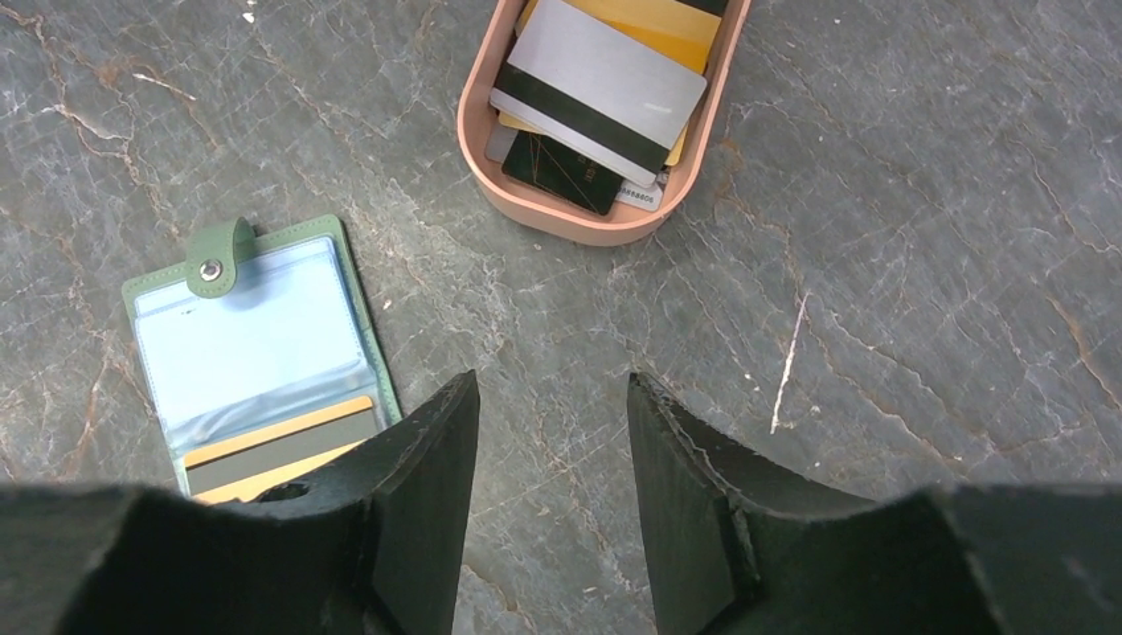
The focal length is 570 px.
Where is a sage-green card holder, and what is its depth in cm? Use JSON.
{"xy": [246, 316], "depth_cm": 25.7}
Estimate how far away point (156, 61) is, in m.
0.279
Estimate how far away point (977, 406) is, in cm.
26.3
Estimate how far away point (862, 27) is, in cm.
28.4
